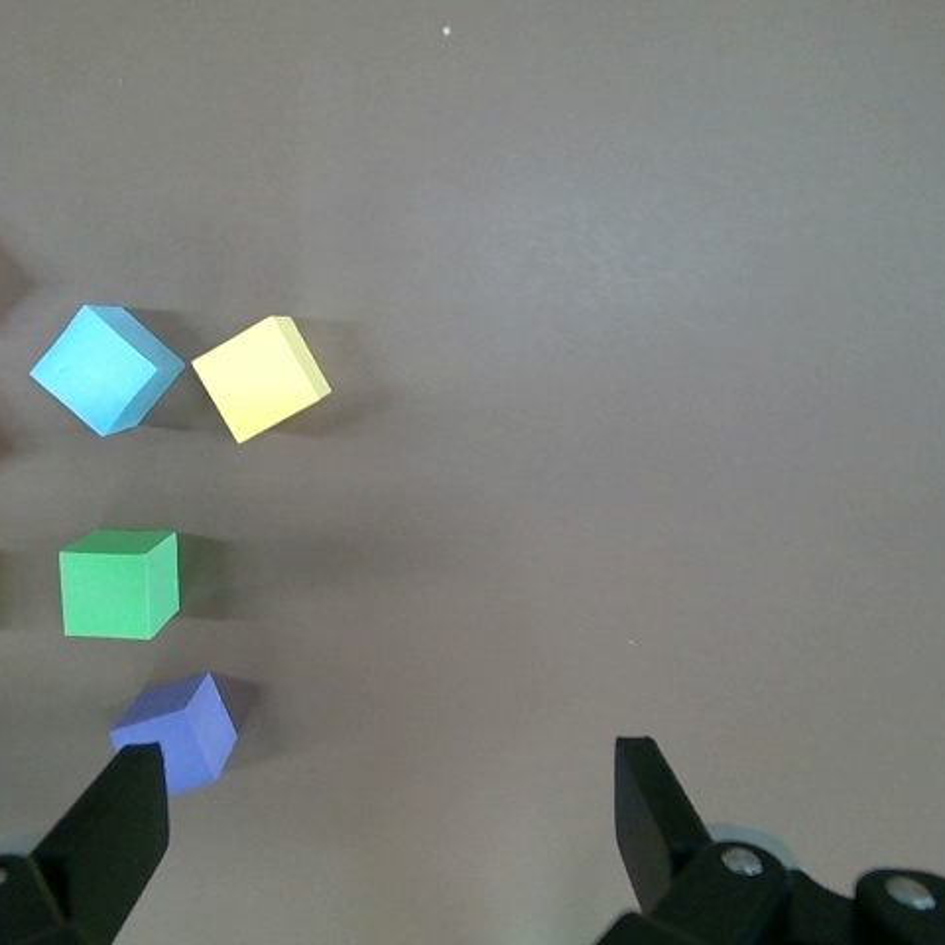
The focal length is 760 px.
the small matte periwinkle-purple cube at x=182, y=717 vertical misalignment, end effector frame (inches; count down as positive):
6.0
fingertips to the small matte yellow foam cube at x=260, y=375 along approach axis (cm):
33.2
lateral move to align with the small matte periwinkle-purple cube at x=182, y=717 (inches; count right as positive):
-6.6
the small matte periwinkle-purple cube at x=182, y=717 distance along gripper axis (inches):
14.0
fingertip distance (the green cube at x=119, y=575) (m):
0.406
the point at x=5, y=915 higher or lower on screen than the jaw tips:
lower
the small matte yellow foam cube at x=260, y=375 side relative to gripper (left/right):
left
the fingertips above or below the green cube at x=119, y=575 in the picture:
below
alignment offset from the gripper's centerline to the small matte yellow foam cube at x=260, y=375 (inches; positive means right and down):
-4.0, -3.4
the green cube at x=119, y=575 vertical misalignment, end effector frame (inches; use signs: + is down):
1.9
